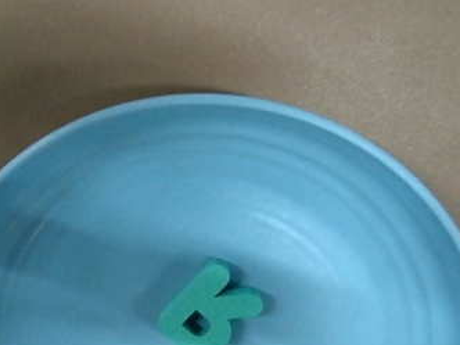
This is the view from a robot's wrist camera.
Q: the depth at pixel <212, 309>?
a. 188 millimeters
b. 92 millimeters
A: a.
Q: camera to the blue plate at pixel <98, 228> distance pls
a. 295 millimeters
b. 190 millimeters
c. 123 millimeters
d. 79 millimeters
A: b.
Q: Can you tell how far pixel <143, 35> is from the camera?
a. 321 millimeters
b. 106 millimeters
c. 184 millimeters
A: c.
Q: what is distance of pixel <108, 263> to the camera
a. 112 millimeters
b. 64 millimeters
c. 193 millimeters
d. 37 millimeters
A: c.
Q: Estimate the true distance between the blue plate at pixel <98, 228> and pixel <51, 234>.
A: 17 millimeters
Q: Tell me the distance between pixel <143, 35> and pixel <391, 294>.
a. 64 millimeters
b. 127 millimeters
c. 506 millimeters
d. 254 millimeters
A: b.
